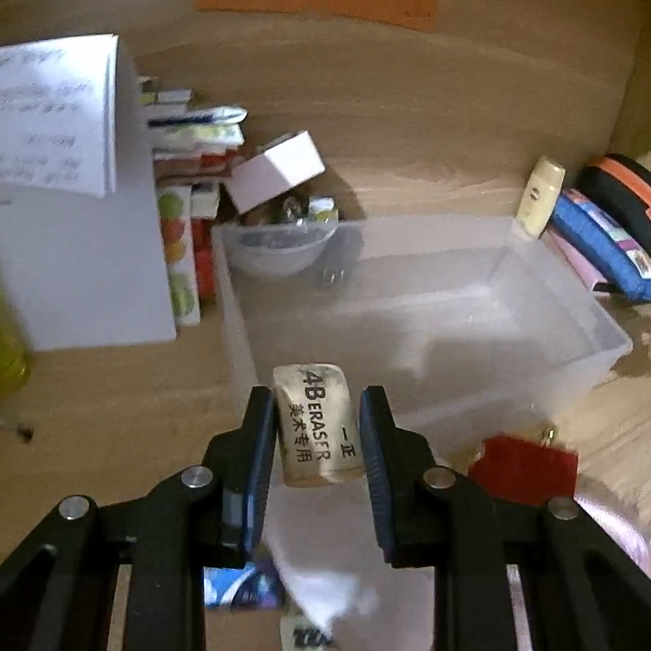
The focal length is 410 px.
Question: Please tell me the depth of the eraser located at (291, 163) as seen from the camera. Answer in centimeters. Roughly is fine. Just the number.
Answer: 29

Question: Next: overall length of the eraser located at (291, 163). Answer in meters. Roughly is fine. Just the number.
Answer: 0.07

